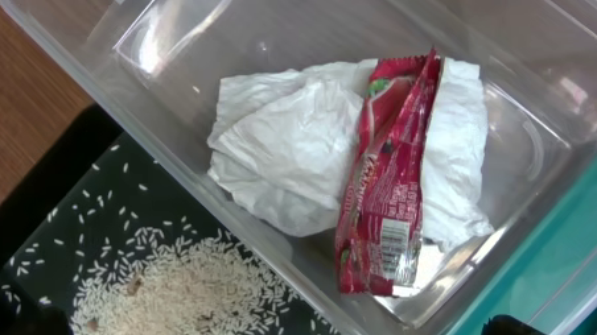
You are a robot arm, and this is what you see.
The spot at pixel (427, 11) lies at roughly 11.6 in from the camera.
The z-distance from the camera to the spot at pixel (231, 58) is 12.2 in.
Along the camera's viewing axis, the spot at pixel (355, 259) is 8.2 in out.
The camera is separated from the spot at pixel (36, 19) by 9.1 in.
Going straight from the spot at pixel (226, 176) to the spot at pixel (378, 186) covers 3.2 in.
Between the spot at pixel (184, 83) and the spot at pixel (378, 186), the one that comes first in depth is the spot at pixel (378, 186).
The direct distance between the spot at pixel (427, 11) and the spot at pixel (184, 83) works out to 6.9 in.
